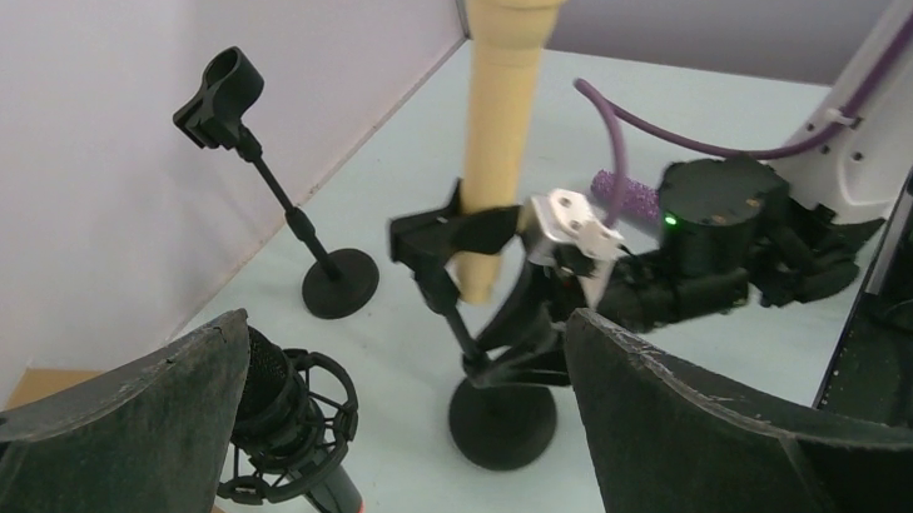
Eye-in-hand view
Query: how far left-right is the black microphone at (284, 408) relative to the hand
Result: 6.7 cm to the left
Query: Robot, how far forward along the tool axis is the black microphone at (284, 408) from your fingertips?
Result: 4.2 cm
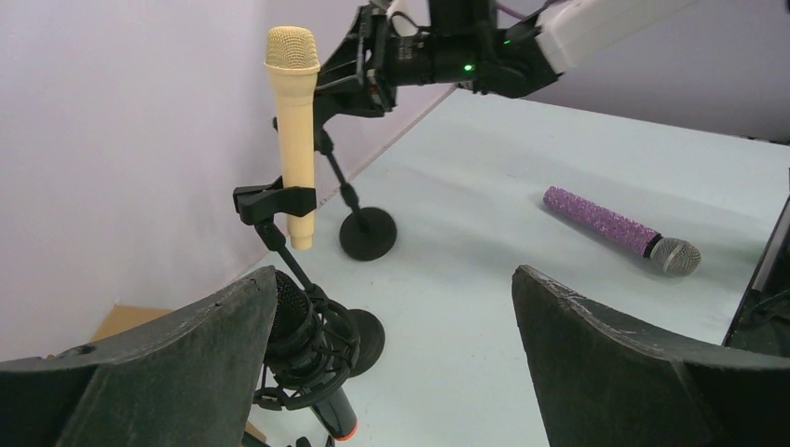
Query: how far left-right is the clip at (274, 199) relative to the hand
Result: 12.5 cm to the left
Query: Robot, how far forward along the tool axis is the clip at (274, 199) from your fingertips?
Result: 20.4 cm
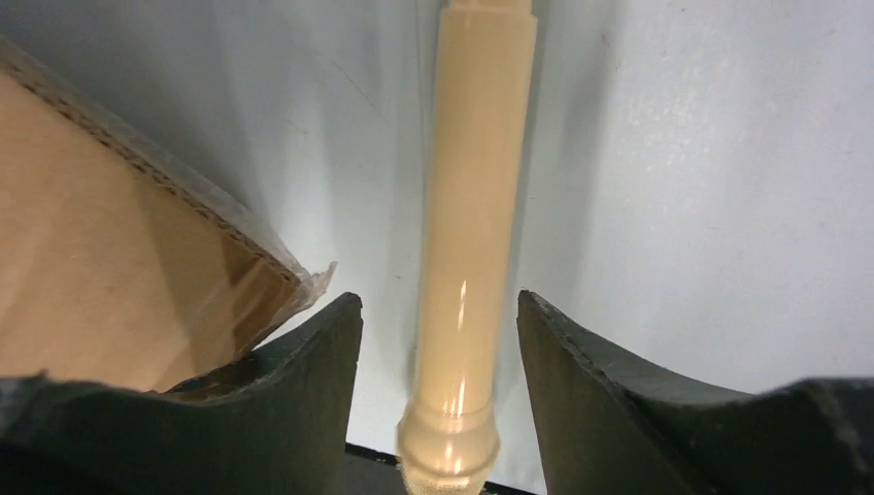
Query: how far left-right is the microphone relative to the hand
Result: 1.2 cm to the right
Query: Robot, how far forward along the tool axis is the microphone from your fingertips?
Result: 1.9 cm
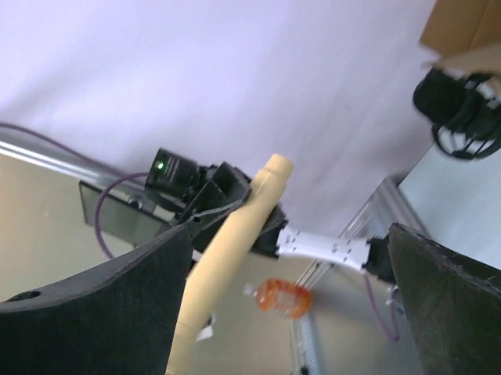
Query: how far left-right is the mounted microphone at (466, 105) relative to the hand
Result: 17.1 cm to the right
Query: Robot, how far forward along the tool axis is the mounted microphone at (466, 105) from your fingertips?
Result: 18.8 cm
